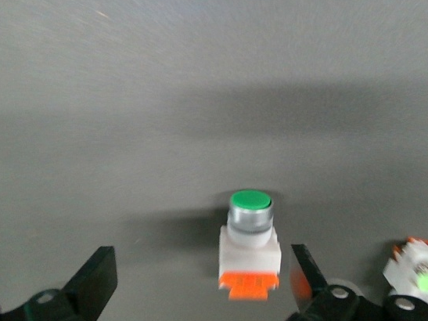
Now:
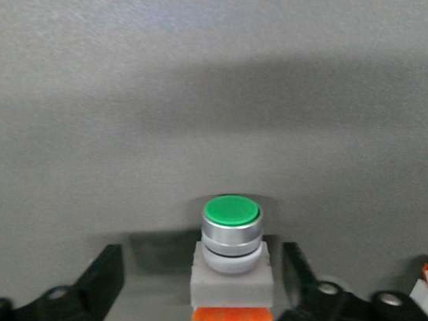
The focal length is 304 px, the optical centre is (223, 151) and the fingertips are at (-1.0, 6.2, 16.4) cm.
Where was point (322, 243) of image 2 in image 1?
[317, 229]
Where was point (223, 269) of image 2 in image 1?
[243, 243]
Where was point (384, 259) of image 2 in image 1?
[363, 242]
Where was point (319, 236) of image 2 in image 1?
[315, 224]
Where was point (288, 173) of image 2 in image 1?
[292, 174]
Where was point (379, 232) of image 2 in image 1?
[360, 221]
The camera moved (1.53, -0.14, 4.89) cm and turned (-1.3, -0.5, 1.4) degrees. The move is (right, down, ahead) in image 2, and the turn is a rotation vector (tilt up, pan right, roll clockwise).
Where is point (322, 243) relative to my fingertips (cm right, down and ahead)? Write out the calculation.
Same point in image 1: (317, 229)
Lens distortion: small
Corrected for the turn = (317, 229) rotated by (1.3, 0.5, -1.4) degrees = (321, 220)
Shift in y = 220 - 243 = -23 px
Pixels from centre = 220 - 151 = 69 px
Depth = (focal length * move down - pixels from centre * move ahead) / shift = (304 * (-0.14) - 69 * 4.89) / (-23) = (-42.56 - 337.41) / (-23) = -379.97 / (-23) = 16.5 cm
Right of the camera = (x - centre x) * depth / focal length = (322 - 223) * 16.5 / 304 = 5.4 cm
Down from the camera = (y - centre y) * depth / focal length = (243 - 151) * 16.5 / 304 = 5.0 cm
From the fingertips = (right, down, depth) - fingertips = (5.4, 5.0, 16.5) - (-1.0, 6.2, 16.4) = (6.4, -1.2, 0.1) cm
Between the fingers? no
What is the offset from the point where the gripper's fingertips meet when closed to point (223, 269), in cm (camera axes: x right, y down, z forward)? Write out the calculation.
Same point in image 1: (243, 243)
Lens distortion: small
Corrected for the turn = (243, 243) rotated by (1.3, 0.5, -1.4) degrees = (248, 235)
Shift in y = 235 - 269 = -34 px
Pixels from centre = 235 - 151 = 84 px
Depth = (focal length * move down - pixels from centre * move ahead) / shift = (304 * (-0.14) - 84 * 4.89) / (-34) = (-42.56 - 410.76) / (-34) = -453.32 / (-34) = 13.3 cm
Right of the camera = (x - centre x) * depth / focal length = (223 - 223) * 13.3 / 304 = 0.0 cm
Down from the camera = (y - centre y) * depth / focal length = (269 - 151) * 13.3 / 304 = 5.2 cm
From the fingertips = (right, down, depth) - fingertips = (0.0, 5.2, 13.3) - (-1.0, 6.2, 16.4) = (1.0, -1.0, -3.1) cm
Between the fingers? maybe
